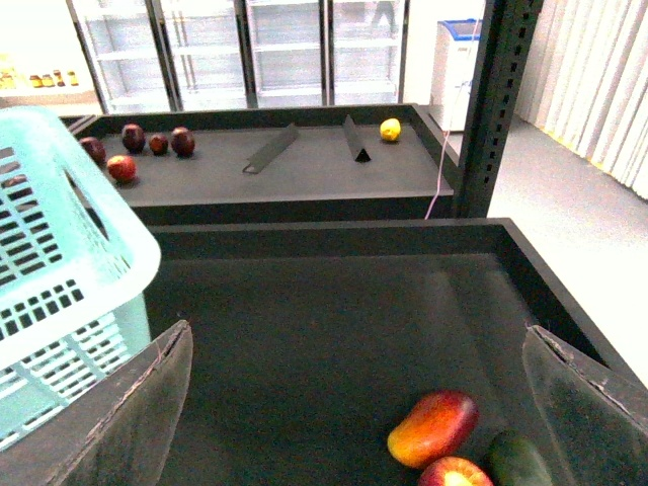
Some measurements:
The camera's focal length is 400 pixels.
The real-world distance between the spot at (461, 411) and the spot at (429, 432) is approximately 5 cm.
A string stretched from the spot at (313, 323) to the spot at (170, 418) would measure 58 cm.
Looking at the spot at (374, 157) and the spot at (366, 118), the camera sits closer to the spot at (374, 157).
The spot at (313, 323) has a depth from the camera of 67 cm.
The camera is separated from the spot at (429, 432) by 45 cm.
